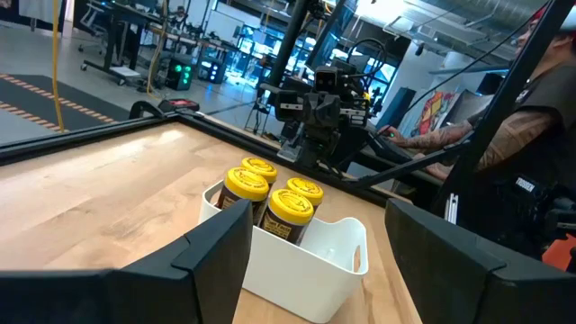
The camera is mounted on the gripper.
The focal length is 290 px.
> What is the camera-frame offset (left/right, up/down, forward/back) of the white tray at x=302, y=277 relative to the lid at x=291, y=206? No need to be exact.
right: 12 mm; down: 73 mm; forward: 1 mm
> Hey, can you tell me if the lid is wider than 100 mm? Yes or no?
no
